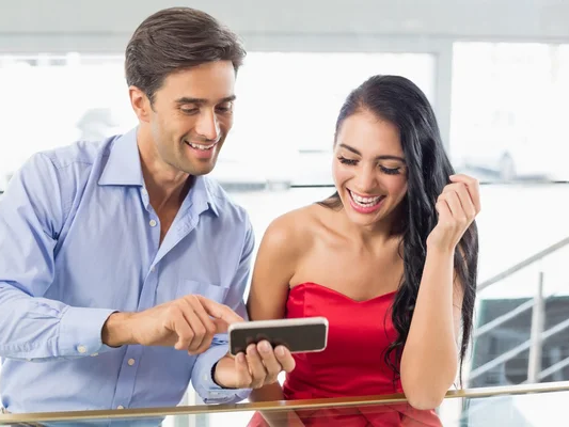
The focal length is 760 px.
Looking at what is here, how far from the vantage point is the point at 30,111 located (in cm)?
451

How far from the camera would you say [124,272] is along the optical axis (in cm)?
168

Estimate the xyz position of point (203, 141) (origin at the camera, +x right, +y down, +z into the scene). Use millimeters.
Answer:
(-173, -154, 1612)

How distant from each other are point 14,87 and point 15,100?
82mm

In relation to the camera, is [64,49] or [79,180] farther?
[64,49]

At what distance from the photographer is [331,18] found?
452 cm

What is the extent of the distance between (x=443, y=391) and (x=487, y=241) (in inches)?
149

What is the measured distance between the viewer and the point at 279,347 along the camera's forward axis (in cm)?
130

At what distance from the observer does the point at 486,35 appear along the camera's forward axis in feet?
15.6

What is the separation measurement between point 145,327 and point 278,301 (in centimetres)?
52

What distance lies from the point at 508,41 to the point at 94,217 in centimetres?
380

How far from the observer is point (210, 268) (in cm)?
172

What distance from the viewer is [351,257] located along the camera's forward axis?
1.90 m

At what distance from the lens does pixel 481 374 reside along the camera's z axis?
5.02 metres

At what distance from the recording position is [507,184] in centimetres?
509

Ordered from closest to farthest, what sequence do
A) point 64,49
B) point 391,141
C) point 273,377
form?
point 273,377 → point 391,141 → point 64,49

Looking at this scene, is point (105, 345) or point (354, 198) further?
point (354, 198)

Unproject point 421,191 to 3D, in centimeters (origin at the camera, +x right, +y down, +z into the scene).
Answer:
(30, -5, 168)

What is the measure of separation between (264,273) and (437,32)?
10.7ft

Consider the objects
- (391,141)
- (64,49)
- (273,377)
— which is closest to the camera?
(273,377)

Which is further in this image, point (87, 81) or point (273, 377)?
point (87, 81)

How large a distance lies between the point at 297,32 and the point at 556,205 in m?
2.17

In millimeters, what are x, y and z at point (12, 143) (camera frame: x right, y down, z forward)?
(-1634, -420, 4533)
